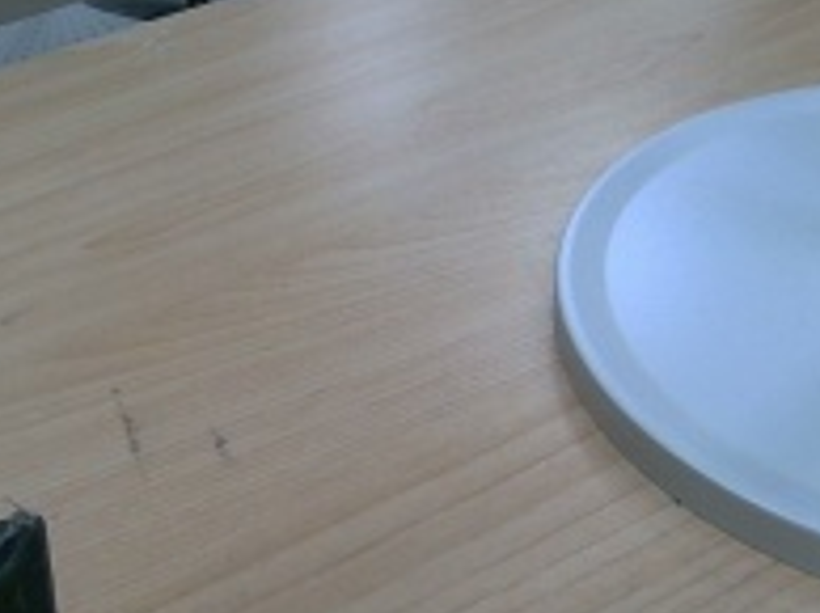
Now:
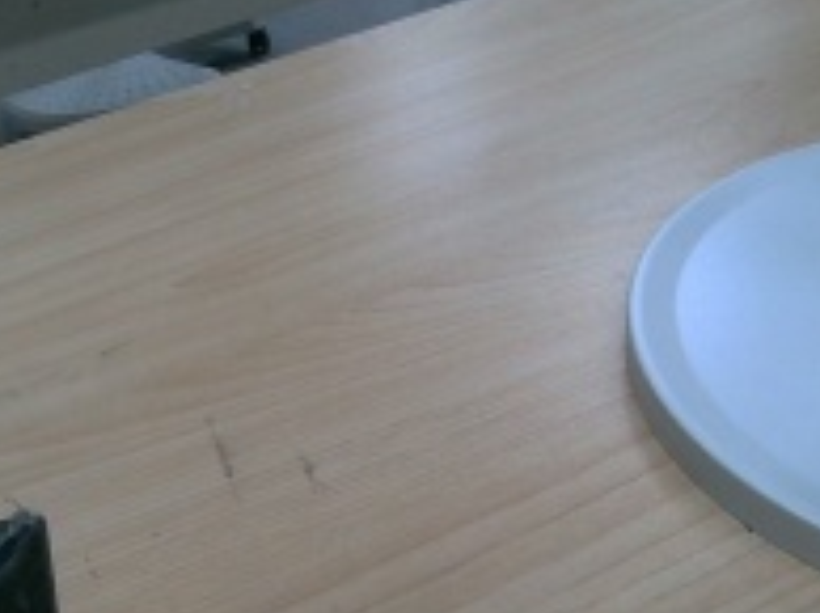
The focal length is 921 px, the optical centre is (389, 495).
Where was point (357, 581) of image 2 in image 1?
[268, 562]
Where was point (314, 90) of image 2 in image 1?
[238, 40]
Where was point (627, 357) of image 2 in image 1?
[556, 322]
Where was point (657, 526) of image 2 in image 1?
[583, 500]
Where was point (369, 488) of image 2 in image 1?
[284, 462]
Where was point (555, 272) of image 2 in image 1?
[484, 233]
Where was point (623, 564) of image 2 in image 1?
[547, 541]
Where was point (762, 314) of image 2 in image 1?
[694, 277]
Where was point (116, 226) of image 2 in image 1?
[22, 183]
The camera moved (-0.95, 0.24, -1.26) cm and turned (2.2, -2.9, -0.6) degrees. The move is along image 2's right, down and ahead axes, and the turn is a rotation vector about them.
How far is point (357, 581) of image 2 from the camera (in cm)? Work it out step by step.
Match in image 1: (268, 562)
Lens distortion: small
With the camera's turn undone = (268, 562) rotated by (-2.2, 2.9, 0.6) degrees = (314, 596)
Shift in x = 314 - 357 = -43 px
Pixels from centre = 314 - 389 = -75 px
Depth = (focal length * move right - pixels from centre * move ahead) / shift = (921 * (-0.95) - (-75) * (-1.26)) / (-43) = (-874.95 - 94.5) / (-43) = -969.45 / (-43) = 22.5 cm
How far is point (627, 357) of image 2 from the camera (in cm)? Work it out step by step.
Match in image 1: (556, 322)
Lens distortion: small
With the camera's turn undone = (556, 322) rotated by (-2.2, 2.9, 0.6) degrees = (605, 359)
Shift in x = 605 - 627 = -22 px
Pixels from centre = 605 - 389 = 216 px
Depth = (focal length * move right - pixels from centre * move ahead) / shift = (921 * (-0.95) - 216 * (-1.26)) / (-22) = (-874.95 - (-272.16)) / (-22) = -602.79 / (-22) = 27.4 cm
